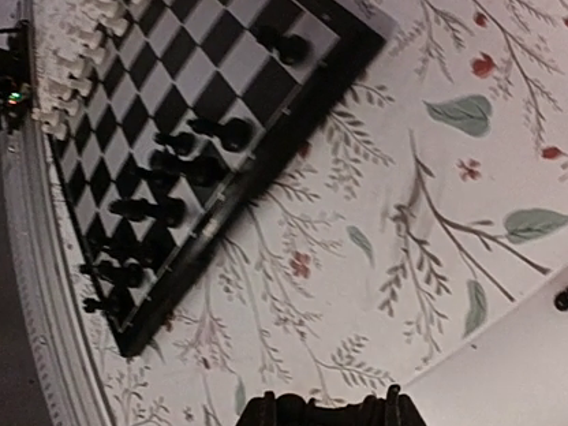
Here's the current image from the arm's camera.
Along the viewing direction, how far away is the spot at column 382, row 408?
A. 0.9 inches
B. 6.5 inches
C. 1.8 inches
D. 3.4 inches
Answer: D
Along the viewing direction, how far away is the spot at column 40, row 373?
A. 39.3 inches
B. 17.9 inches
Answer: B
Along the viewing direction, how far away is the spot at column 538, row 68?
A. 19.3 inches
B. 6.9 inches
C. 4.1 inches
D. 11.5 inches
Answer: B
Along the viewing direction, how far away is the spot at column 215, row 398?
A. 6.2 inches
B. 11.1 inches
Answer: B
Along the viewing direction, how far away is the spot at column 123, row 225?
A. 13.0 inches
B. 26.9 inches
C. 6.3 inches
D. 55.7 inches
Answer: A
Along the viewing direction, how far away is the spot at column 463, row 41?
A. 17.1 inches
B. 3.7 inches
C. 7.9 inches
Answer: C
